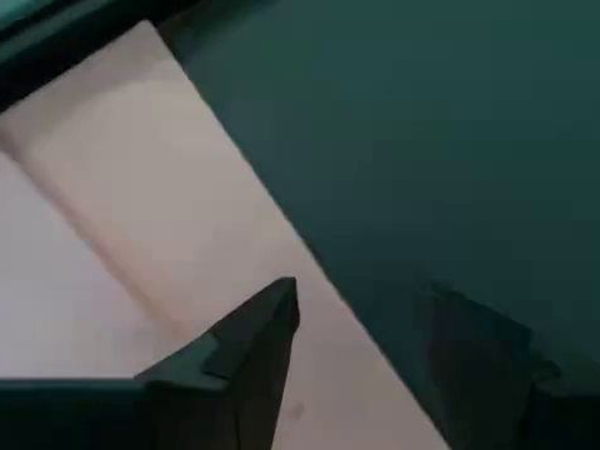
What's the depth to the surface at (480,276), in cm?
14.6 cm

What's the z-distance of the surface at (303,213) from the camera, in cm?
15.6 cm

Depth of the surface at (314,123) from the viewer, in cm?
16.4 cm

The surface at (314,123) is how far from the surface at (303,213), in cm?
3.8 cm

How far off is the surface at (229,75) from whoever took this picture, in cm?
17.1 cm

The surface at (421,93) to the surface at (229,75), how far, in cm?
8.0 cm

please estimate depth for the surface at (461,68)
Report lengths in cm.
16.5 cm

